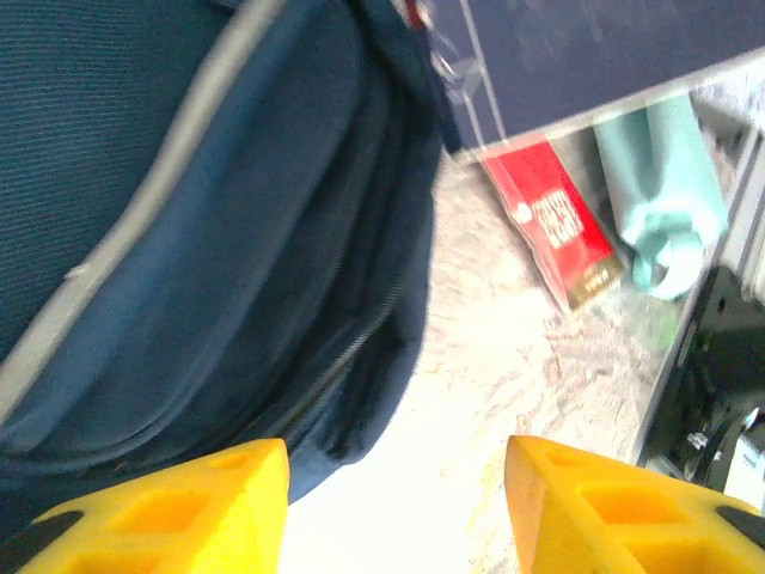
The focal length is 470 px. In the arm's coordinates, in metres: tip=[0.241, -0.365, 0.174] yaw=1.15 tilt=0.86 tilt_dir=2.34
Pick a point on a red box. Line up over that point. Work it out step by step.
Red box: at (556, 220)
Where the gripper would land: (293, 458)
Error right in the image ≈ 0.188 m
Error up in the image ≈ 0.160 m
Image right, in the arm's axes = (cos(yaw), sin(yaw)) = (cos(1.15), sin(1.15)) = (0.408, 0.913)
Image up, in the arm's axes = (-sin(yaw), cos(yaw)) = (-0.913, 0.408)
Move = error right × image right + error up × image up = 0.188 × (0.408, 0.913) + 0.160 × (-0.913, 0.408) = (-0.069, 0.237) m
Target = tip + move = (0.241, -0.365) + (-0.069, 0.237) = (0.172, -0.128) m
Length of the move = √((-0.069)² + 0.237²) = 0.247 m
Lined up already (within 0.02 m)? 0.247 ≥ 0.02, so no
